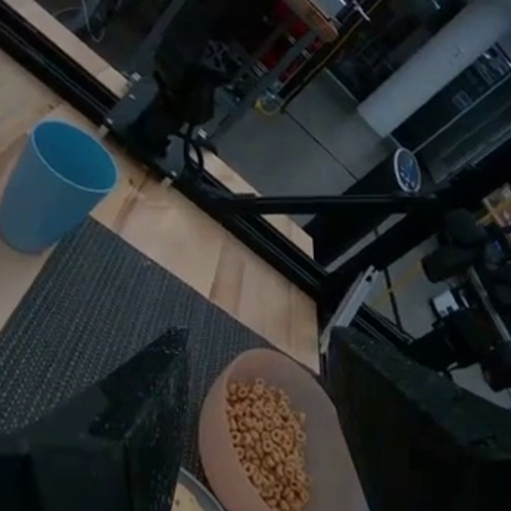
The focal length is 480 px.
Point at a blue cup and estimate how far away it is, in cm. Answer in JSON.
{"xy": [34, 203], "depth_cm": 38.5}
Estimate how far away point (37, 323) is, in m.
0.394
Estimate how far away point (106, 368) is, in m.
0.415
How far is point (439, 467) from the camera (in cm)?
6.4
